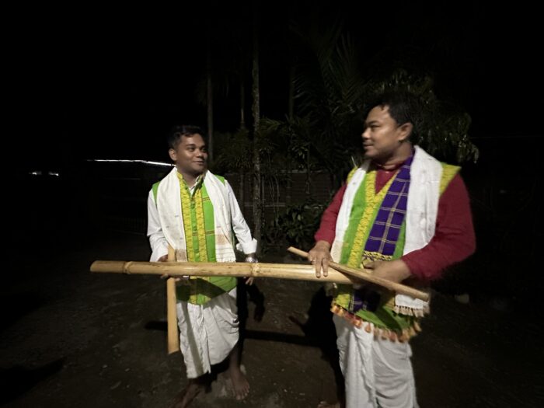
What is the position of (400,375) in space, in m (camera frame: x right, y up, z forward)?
(0.79, -1.05, 1.56)

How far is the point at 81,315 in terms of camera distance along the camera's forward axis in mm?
3646

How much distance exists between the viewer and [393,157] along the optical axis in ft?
5.20

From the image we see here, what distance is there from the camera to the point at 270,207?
19.7ft

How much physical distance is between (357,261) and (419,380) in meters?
1.90

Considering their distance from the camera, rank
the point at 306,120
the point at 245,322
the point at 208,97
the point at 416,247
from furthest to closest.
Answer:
the point at 208,97 → the point at 306,120 → the point at 245,322 → the point at 416,247

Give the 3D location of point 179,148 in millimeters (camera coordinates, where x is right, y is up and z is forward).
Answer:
(-730, 444, 2016)

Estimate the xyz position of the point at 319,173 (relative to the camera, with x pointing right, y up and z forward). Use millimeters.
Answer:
(1069, 678, 5688)

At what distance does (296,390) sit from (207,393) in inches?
32.8

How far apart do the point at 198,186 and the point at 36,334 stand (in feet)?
10.7

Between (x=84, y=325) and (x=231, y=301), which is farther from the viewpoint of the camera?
(x=84, y=325)

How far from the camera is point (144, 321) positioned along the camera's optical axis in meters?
3.43

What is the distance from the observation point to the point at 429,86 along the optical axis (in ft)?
11.4

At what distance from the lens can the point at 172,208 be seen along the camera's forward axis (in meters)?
2.01

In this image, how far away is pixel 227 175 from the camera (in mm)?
6227

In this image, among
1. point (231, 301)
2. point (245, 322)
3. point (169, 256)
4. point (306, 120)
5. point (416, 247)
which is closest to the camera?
point (416, 247)

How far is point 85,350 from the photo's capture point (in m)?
2.96

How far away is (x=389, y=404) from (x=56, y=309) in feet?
14.9

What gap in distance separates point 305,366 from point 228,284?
4.48 ft

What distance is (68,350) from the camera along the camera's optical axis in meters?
2.98

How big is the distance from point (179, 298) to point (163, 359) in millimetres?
1244

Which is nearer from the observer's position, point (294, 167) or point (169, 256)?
point (169, 256)

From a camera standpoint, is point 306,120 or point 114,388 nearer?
point 114,388
